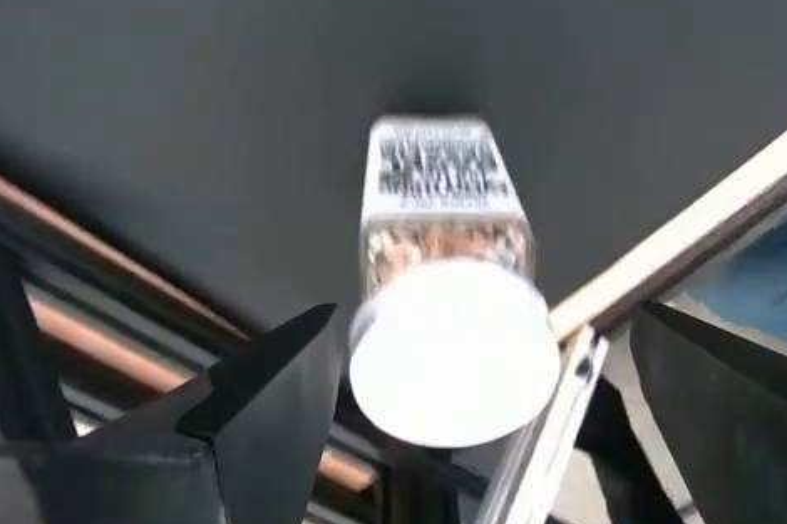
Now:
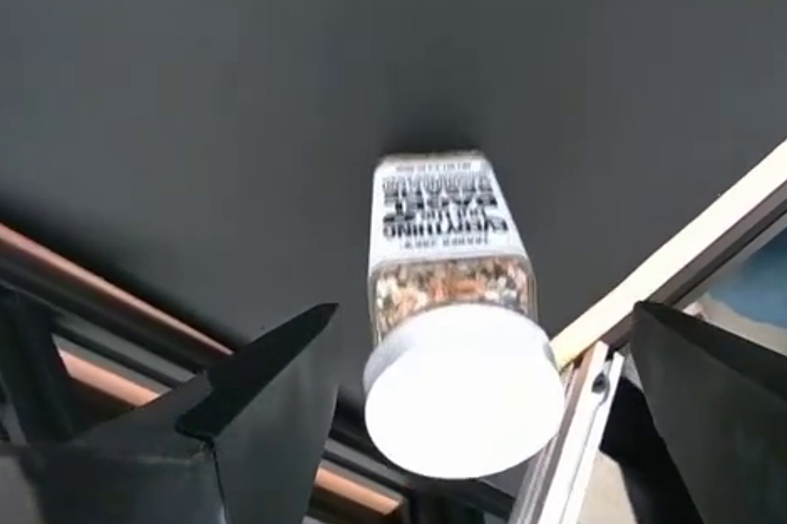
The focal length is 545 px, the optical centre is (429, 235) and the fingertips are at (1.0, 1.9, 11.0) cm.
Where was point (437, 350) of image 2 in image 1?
[429, 309]
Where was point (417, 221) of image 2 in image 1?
[415, 180]
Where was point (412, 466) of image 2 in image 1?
[393, 431]
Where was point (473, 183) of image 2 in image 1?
[472, 146]
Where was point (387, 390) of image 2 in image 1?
[375, 349]
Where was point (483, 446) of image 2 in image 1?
[473, 412]
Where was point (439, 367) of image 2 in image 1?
[431, 327]
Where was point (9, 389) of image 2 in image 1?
out of view
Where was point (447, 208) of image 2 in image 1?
[446, 168]
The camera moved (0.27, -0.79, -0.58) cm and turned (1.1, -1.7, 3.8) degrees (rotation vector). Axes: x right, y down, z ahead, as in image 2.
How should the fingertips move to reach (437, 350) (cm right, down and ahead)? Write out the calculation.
Match in image 1: (429, 309)
Lens distortion: small
With the camera's turn undone = (429, 309) rotated by (-1.1, 1.7, -3.8) degrees = (450, 319)
Parallax in y = 319 - 350 = -31 px
Pixels from centre = 319 - 235 = 84 px
Depth = (focal length * move down - pixels from centre * move ahead) / parallax = (545 * (-0.79) - 84 * (-0.58)) / (-31) = (-430.55 - (-48.72)) / (-31) = -381.83 / (-31) = 12.3 cm
Right of the camera = (x - centre x) * depth / focal length = (437 - 429) * 12.3 / 545 = 0.2 cm
Down from the camera = (y - centre y) * depth / focal length = (350 - 235) * 12.3 / 545 = 2.6 cm
From the fingertips = (right, down, depth) - fingertips = (0.2, 2.6, 12.3) - (1.0, 1.9, 11.0) = (-0.8, 0.7, 1.3) cm
Between the fingers? maybe
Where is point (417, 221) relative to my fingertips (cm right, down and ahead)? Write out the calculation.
Match in image 1: (415, 180)
Lens distortion: small
With the camera's turn undone = (415, 180) rotated by (-1.1, 1.7, -3.8) degrees = (428, 191)
Parallax in y = 191 - 221 = -30 px
Pixels from centre = 191 - 235 = -44 px
Depth = (focal length * move down - pixels from centre * move ahead) / parallax = (545 * (-0.79) - (-44) * (-0.58)) / (-30) = (-430.55 - 25.52) / (-30) = -456.07 / (-30) = 15.2 cm
Right of the camera = (x - centre x) * depth / focal length = (417 - 429) * 15.2 / 545 = -0.3 cm
Down from the camera = (y - centre y) * depth / focal length = (221 - 235) * 15.2 / 545 = -0.4 cm
From the fingertips = (right, down, depth) - fingertips = (-0.3, -0.4, 15.2) - (1.0, 1.9, 11.0) = (-1.3, -2.3, 4.2) cm
Between the fingers? no
